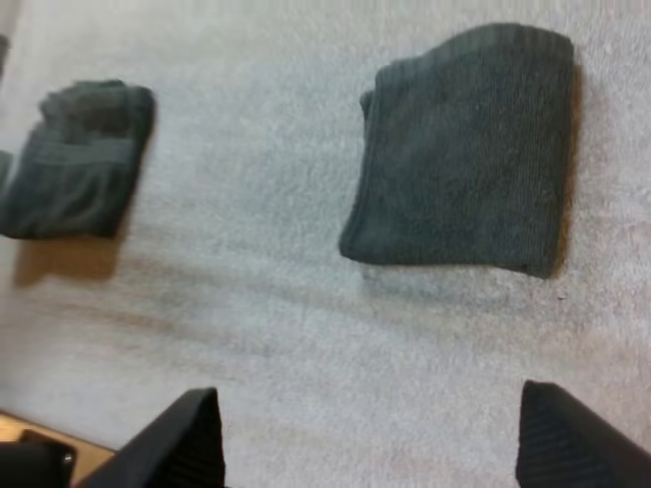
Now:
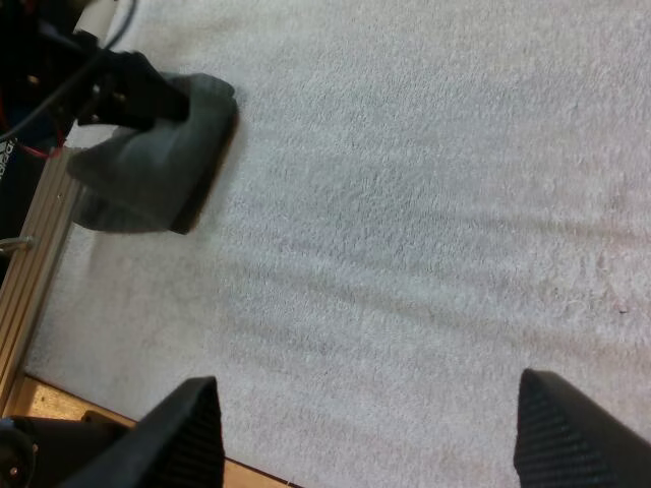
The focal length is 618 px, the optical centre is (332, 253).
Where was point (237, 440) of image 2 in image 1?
hidden
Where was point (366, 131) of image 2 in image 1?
[297, 123]
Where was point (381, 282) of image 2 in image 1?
[322, 279]
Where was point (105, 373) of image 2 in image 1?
[39, 390]
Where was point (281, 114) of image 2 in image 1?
[207, 107]
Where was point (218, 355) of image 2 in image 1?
[157, 364]
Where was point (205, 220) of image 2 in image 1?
[134, 222]
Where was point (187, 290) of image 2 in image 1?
[120, 297]
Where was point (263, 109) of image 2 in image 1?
[188, 102]
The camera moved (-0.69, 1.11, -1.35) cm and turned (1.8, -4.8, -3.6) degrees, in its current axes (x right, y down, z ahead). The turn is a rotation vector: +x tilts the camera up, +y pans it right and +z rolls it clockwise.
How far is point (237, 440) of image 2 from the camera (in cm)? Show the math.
In image 1: hidden, so can't triangulate
Depth ≈ 44.2 cm
